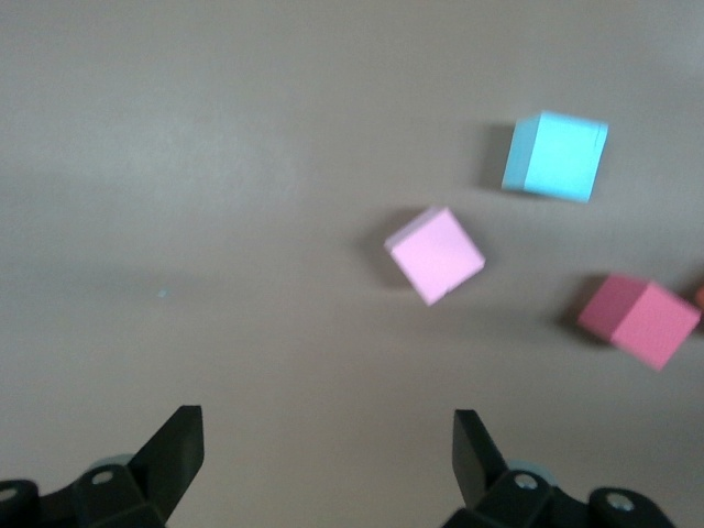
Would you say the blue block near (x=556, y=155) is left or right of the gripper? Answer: Right
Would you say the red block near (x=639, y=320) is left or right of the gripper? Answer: Right
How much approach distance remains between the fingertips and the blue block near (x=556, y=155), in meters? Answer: 0.21 meters
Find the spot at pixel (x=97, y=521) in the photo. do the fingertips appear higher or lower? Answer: Higher
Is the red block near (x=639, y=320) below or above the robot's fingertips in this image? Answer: Above
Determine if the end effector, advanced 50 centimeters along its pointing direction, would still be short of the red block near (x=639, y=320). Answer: No
